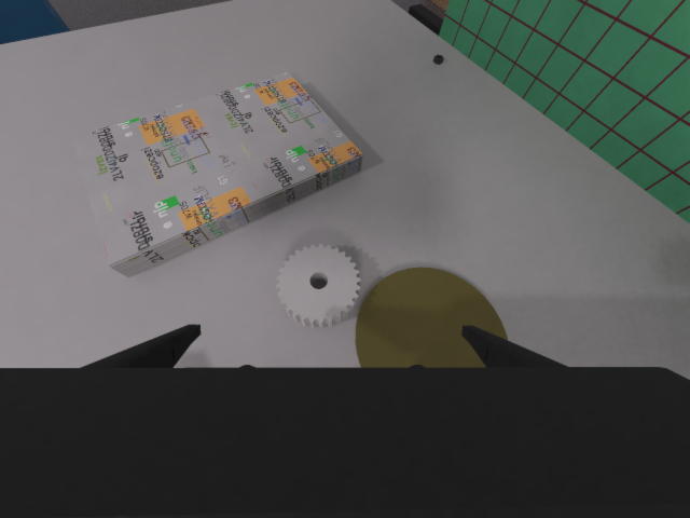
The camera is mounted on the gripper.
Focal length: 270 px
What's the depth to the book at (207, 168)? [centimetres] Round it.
19 centimetres

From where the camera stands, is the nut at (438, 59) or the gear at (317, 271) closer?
the gear

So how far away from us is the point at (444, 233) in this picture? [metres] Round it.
0.20 metres

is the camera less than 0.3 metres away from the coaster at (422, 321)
yes

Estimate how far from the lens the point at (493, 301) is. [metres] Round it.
0.18 metres

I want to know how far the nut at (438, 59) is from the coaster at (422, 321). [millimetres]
299 millimetres

